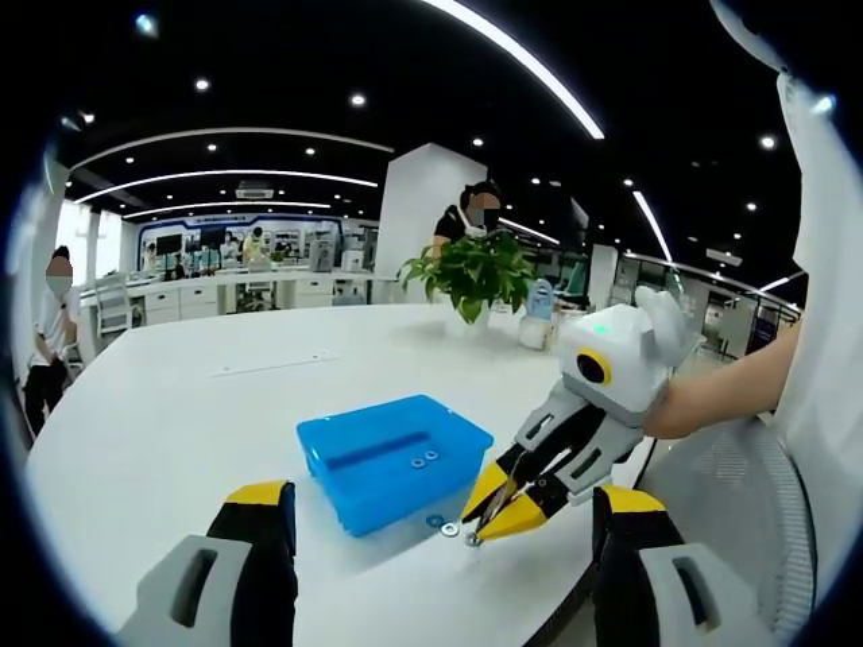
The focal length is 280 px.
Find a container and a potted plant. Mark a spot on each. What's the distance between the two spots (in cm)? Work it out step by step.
Container: pixel (364, 450), depth ≈ 30.1 cm
Potted plant: pixel (478, 270), depth ≈ 69.7 cm
Offset in the image plane ≈ 36.0 cm
Depth offset = 69.7 - 30.1 = 39.6 cm
Total distance = sqrt(offset in the image plane^2 + depth offset^2) = sqrt(36.0^2 + 39.6^2) = 53.5 cm
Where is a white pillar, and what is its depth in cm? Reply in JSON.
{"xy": [426, 181], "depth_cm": 263.6}
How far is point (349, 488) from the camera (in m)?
0.244
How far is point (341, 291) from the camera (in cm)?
375.7
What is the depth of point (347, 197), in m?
4.595
